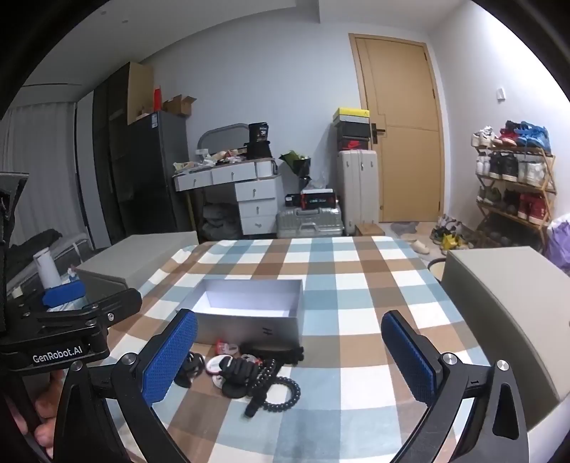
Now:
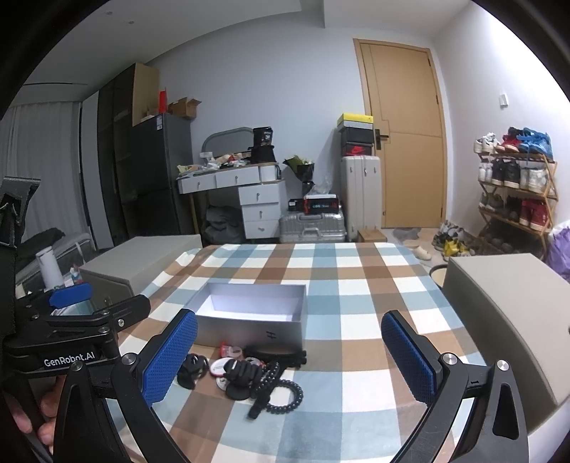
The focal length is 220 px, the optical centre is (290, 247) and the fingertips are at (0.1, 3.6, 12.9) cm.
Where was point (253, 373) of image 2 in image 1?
[248, 370]
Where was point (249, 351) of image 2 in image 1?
[246, 348]
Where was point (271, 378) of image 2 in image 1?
[267, 375]
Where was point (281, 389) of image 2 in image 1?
[278, 386]
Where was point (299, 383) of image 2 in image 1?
[297, 380]
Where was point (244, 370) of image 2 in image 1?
[240, 368]
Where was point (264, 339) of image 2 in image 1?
[260, 336]
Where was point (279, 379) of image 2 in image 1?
[276, 376]
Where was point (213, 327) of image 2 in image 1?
[209, 324]
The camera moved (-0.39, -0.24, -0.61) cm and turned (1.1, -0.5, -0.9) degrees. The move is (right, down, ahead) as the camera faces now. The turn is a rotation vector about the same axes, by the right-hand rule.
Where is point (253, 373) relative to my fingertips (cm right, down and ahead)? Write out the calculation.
Same point in image 1: (248, 370)
Lens distortion: too large to triangulate
Depth ≈ 21.5 cm
Right of the camera ≈ -4.2 cm
Down from the camera ≈ 14.1 cm
From the fingertips = (right, down, depth) − fingertips = (-4.2, 14.1, 21.5) − (0.1, 3.6, 12.9) = (-4.3, 10.5, 8.6) cm
Between the fingers? no
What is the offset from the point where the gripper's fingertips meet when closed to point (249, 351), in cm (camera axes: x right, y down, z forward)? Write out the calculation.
Same point in image 1: (246, 348)
Lens distortion: small
Without the rotation = (246, 348) rotated by (-1.1, 0.5, 0.9) degrees = (246, 352)
Parallax in x = 246 − 249 = -3 px, too small to triangulate
Depth ≈ 28.8 cm
Right of the camera ≈ -5.9 cm
Down from the camera ≈ 15.0 cm
From the fingertips = (right, down, depth) − fingertips = (-5.9, 15.0, 28.8) − (0.1, 3.6, 12.9) = (-6.0, 11.4, 15.9) cm
Between the fingers? no
